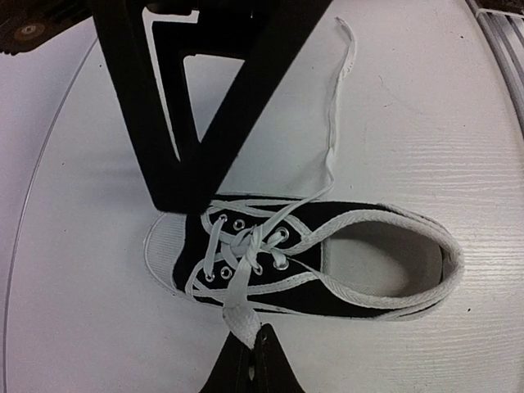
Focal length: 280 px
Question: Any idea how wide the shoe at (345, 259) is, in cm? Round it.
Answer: Something like 7 cm.

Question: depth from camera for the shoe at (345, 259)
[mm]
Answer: About 175 mm.

